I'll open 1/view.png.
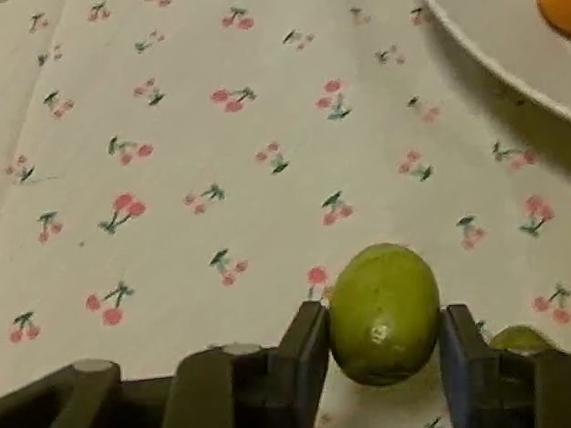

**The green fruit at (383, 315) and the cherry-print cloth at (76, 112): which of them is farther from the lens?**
the cherry-print cloth

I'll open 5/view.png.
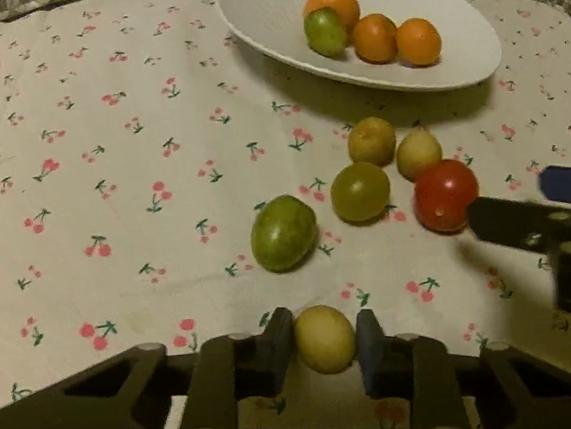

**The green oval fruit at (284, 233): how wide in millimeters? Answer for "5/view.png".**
roughly 30 mm

